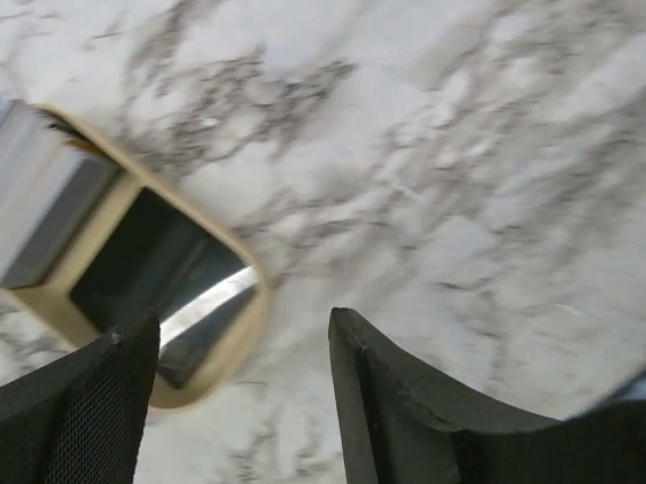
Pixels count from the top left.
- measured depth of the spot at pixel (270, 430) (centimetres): 28.9
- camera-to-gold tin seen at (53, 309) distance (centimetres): 27.3
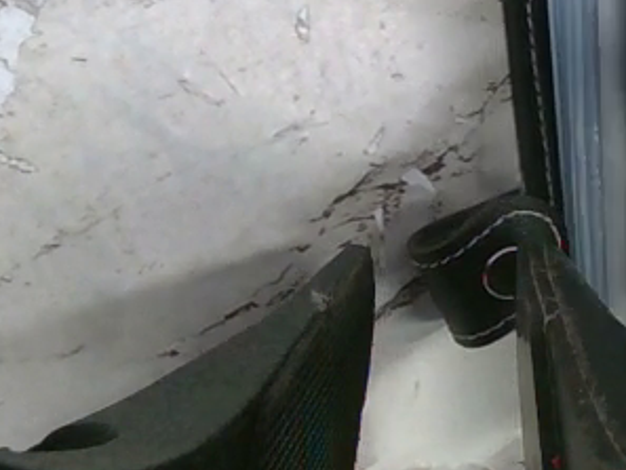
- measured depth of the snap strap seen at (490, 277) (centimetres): 16.2
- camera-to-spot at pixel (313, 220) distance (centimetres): 16.0
